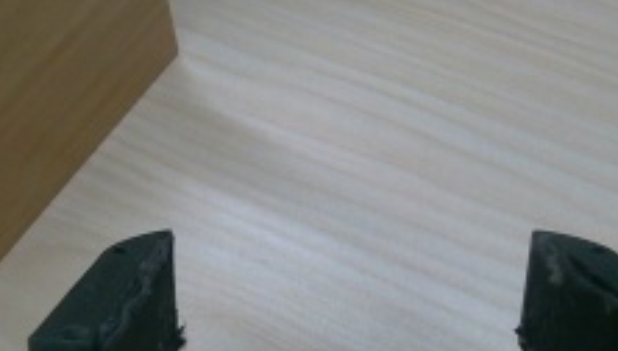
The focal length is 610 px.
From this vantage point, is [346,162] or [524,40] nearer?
[346,162]

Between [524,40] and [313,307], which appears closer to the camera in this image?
[313,307]

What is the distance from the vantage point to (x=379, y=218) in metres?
0.201

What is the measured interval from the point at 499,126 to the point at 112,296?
0.180m

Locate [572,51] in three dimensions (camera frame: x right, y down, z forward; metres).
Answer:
(0.104, -0.049, 0.247)

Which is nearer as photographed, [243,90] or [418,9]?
[243,90]

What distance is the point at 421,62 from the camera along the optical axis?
24.2 cm

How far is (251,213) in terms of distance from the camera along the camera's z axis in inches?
7.92

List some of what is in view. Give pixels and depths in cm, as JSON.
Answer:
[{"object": "table", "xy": [569, 76], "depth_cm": 23.9}]

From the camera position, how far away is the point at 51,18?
0.171 m

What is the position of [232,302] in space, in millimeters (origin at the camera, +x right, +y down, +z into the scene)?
(-23, 39, 183)

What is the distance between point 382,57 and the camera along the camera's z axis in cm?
24.3

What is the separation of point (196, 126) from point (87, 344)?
0.162 m

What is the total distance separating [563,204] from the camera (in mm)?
205

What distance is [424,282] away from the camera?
0.188 metres

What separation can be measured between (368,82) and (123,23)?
91 mm

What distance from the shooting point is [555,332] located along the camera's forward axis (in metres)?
0.078

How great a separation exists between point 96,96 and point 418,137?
0.112m
